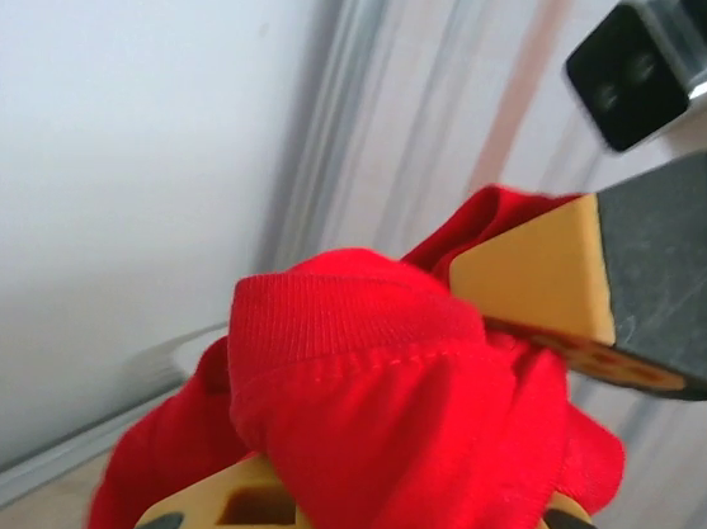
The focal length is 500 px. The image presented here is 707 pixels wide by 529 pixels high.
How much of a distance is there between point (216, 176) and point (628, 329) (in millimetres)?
666

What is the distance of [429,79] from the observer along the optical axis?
0.677 m

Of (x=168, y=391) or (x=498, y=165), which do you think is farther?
(x=168, y=391)

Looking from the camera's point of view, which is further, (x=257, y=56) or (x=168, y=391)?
(x=168, y=391)

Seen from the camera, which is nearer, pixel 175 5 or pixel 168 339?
pixel 175 5

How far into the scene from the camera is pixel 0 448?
1.970 feet

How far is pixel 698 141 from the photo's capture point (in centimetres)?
16.4

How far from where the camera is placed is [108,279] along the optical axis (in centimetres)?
62.9

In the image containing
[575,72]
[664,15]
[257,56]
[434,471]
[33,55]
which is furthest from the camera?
[257,56]

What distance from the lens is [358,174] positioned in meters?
0.760

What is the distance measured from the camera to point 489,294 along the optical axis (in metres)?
0.127

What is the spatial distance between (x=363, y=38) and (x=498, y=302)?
66.6 cm

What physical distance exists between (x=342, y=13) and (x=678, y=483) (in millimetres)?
763

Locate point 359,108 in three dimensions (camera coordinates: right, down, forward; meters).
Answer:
(0.010, -0.232, 0.738)

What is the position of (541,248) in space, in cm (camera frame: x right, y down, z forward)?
(4.6, -0.4, 12.1)

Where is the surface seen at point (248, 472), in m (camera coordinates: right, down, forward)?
(-0.016, 0.031, 0.074)

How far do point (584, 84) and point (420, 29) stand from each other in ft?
1.818

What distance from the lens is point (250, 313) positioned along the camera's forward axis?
8.3 cm

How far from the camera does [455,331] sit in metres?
0.081

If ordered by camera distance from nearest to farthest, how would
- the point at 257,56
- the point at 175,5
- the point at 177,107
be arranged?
the point at 175,5 < the point at 177,107 < the point at 257,56

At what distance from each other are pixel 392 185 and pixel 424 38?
20.3 centimetres

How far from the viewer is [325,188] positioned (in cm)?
79.0

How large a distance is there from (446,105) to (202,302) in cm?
48.4
